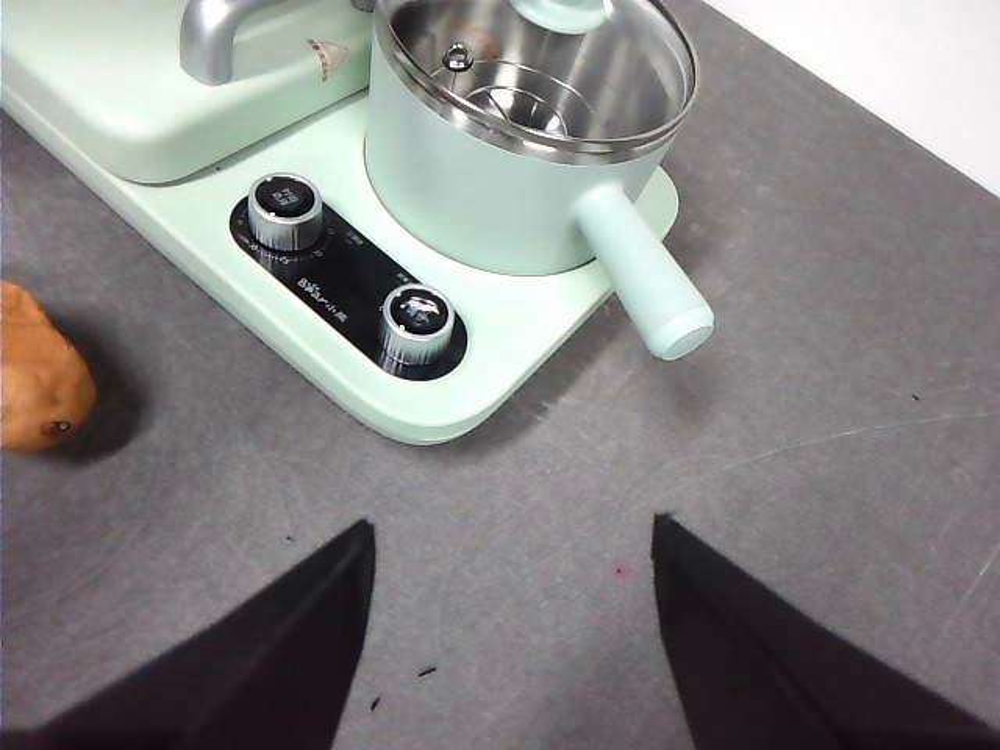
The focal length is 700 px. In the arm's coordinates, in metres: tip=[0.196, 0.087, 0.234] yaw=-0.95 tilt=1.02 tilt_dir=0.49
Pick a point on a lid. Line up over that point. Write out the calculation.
Lid: at (571, 82)
Where the gripper would land: (397, 748)
Gap right in the picture ~ 0.047 m
Gap up in the picture ~ 0.298 m
Picture right, in the arm's axes = (cos(yaw), sin(yaw)) = (cos(-0.95), sin(-0.95)) = (0.582, -0.813)
Picture up, in the arm's axes = (-sin(yaw), cos(yaw)) = (0.813, 0.582)
Move = gap right * picture right + gap up * picture up = 0.047 * (0.582, -0.813) + 0.298 * (0.813, 0.582) = (0.270, 0.135) m
Target = tip + move = (0.196, 0.087) + (0.270, 0.135) = (0.466, 0.222) m
Length of the move = sqrt(0.270**2 + 0.135**2) = 0.302 m
Lined up before the move (within 0.02 m)? 0.302 >= 0.02, so no
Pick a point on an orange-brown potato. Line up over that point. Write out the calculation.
Orange-brown potato: at (50, 391)
Where the gripper would land: (397, 748)
Gap right in the picture ~ -0.159 m
Gap up in the picture ~ 0.113 m
Picture right, in the arm's axes = (cos(yaw), sin(yaw)) = (cos(-0.95), sin(-0.95)) = (0.582, -0.813)
Picture up, in the arm's axes = (-sin(yaw), cos(yaw)) = (0.813, 0.582)
Move = gap right * picture right + gap up * picture up = -0.159 * (0.582, -0.813) + 0.113 * (0.813, 0.582) = (-0.001, 0.195) m
Target = tip + move = (0.196, 0.087) + (-0.001, 0.195) = (0.195, 0.282) m
Length of the move = sqrt((-0.001)**2 + 0.195**2) = 0.195 m
Lined up before the move (within 0.02 m)? 0.195 >= 0.02, so no
